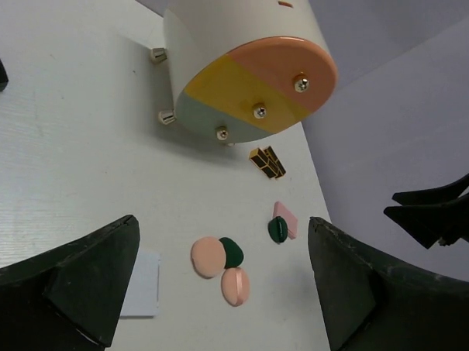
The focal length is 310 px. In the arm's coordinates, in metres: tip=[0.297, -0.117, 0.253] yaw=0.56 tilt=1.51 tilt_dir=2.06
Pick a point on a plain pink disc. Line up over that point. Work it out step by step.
Plain pink disc: at (208, 256)
Going straight down, the gripper lands at: (38, 302)
Gap right in the picture ≈ 0.200 m
Gap up in the picture ≈ 0.100 m
Picture right, in the arm's axes = (cos(yaw), sin(yaw)) = (cos(0.56), sin(0.56)) = (0.847, 0.531)
Picture up, in the arm's axes = (-sin(yaw), cos(yaw)) = (-0.531, 0.847)
Move = gap right * picture right + gap up * picture up = 0.200 * (0.847, 0.531) + 0.100 * (-0.531, 0.847) = (0.116, 0.191) m
Target = tip + move = (0.297, -0.117) + (0.116, 0.191) = (0.413, 0.074) m
Distance to move = sqrt(0.116^2 + 0.191^2) = 0.223 m
Lined up before the move (within 0.02 m)? 0.223 >= 0.02, so no
